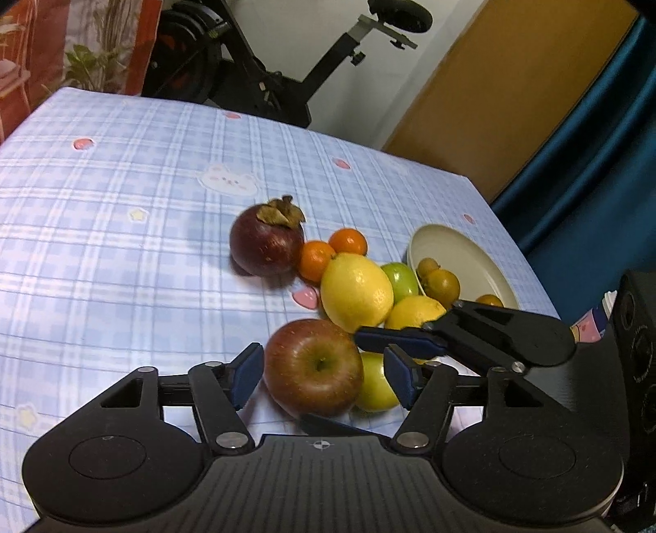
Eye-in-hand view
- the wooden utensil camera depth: No wooden utensil in view.
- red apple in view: Yep.
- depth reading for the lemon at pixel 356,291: 21.2cm.
